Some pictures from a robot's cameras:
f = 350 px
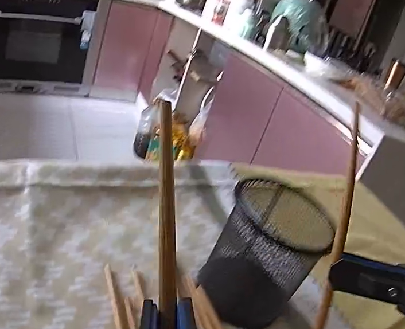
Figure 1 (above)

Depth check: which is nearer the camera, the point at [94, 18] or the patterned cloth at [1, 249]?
The patterned cloth at [1, 249]
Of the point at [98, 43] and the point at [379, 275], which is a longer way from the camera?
The point at [98, 43]
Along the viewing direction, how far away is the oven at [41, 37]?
2.02 m
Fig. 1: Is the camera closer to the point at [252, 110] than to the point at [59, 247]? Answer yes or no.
No
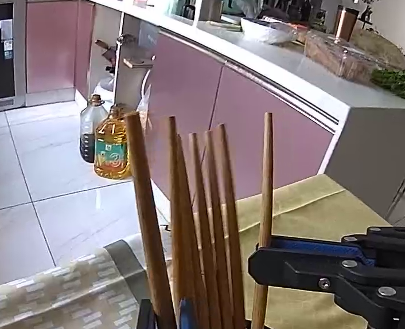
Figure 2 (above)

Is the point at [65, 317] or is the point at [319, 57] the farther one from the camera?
The point at [319, 57]
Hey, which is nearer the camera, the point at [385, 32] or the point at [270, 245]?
The point at [270, 245]
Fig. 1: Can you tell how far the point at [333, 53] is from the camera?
3.63 m
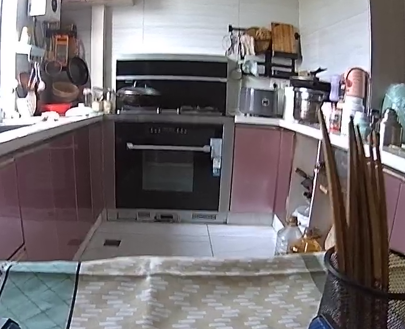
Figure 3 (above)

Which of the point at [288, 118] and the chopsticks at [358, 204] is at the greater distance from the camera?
The point at [288, 118]
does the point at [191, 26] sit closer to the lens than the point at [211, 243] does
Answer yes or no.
No
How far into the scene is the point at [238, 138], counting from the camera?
2.43 m
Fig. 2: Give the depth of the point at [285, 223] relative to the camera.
0.42 m
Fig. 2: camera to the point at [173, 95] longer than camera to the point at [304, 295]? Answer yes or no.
Yes
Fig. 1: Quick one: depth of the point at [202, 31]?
1.71 m
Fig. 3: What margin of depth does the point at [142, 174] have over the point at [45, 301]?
2.14 m
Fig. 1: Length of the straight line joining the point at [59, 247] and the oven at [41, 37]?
2.17 m
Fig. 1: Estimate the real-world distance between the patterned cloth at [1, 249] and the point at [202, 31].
1.65 m
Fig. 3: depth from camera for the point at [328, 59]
2.29 m
